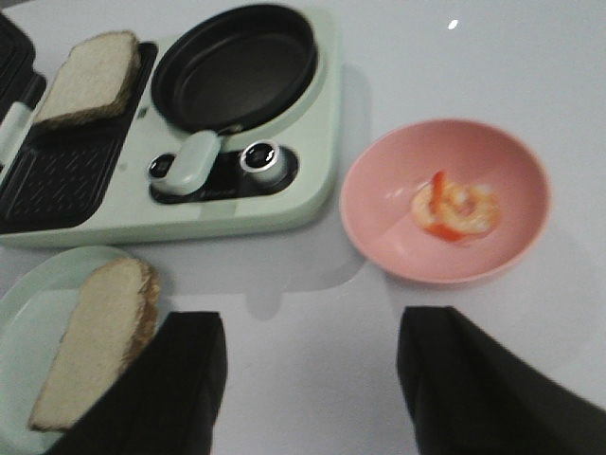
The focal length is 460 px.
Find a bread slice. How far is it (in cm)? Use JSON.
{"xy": [91, 87], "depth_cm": 48.8}
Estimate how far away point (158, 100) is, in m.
0.43
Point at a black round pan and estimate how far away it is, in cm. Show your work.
Location: (242, 65)
Edges: (156, 105), (313, 38)
Apparent span = √((313 - 156)² + (105 - 38)²) = 171 px
Actual span ≈ 15.5 cm
Distance from the camera = focal length × actual span / apparent span = 460 × 15.5 / 171 = 41.7 cm
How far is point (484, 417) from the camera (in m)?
0.08
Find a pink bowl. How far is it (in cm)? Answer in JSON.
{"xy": [476, 154], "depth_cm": 33.9}
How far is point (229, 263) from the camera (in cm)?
40.6
